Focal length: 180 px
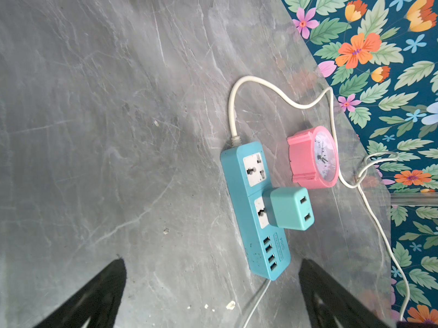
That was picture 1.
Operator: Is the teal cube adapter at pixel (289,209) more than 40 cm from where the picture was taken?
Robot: no
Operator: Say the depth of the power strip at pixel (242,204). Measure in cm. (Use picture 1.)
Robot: That's 22.4 cm.
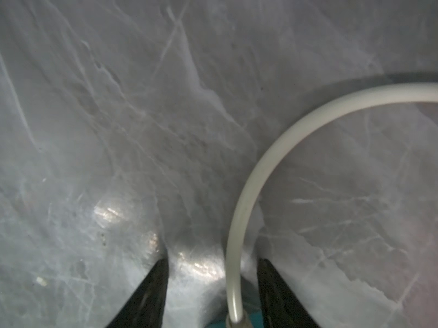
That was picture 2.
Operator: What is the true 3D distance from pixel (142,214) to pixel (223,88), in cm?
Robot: approx 6.7 cm
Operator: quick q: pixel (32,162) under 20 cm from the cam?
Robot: yes
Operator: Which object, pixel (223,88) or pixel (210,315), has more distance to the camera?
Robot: Farther: pixel (210,315)
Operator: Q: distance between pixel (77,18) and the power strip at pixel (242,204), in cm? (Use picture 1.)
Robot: Close to 23.6 cm.
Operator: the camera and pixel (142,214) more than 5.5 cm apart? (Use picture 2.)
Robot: yes
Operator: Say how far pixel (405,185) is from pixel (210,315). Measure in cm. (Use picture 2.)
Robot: Roughly 12.0 cm.
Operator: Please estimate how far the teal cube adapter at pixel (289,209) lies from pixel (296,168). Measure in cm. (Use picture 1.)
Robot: It's about 13.3 cm.
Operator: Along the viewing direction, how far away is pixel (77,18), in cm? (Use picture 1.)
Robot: About 16.0 cm from the camera.
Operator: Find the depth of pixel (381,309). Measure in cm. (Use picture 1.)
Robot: The depth is 49.0 cm.
